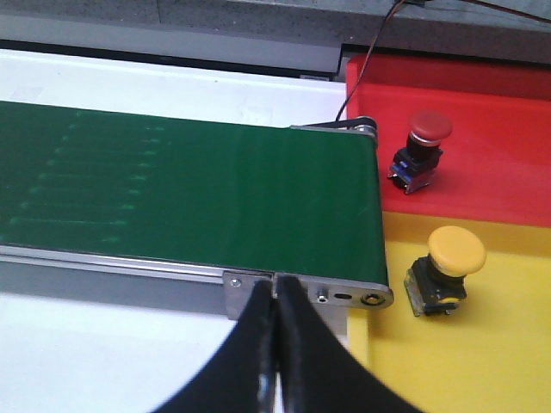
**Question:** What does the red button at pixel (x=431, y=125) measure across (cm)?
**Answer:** 3.5 centimetres

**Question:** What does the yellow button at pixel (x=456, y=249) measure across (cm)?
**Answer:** 3.6 centimetres

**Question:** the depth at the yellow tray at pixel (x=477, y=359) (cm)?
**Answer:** 31.4 centimetres

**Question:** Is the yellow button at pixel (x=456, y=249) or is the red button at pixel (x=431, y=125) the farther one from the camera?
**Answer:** the red button

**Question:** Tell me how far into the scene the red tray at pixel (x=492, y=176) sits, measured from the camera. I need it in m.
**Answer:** 0.436 metres

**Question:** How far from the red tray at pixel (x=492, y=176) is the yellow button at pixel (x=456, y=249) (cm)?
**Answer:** 18.9 centimetres

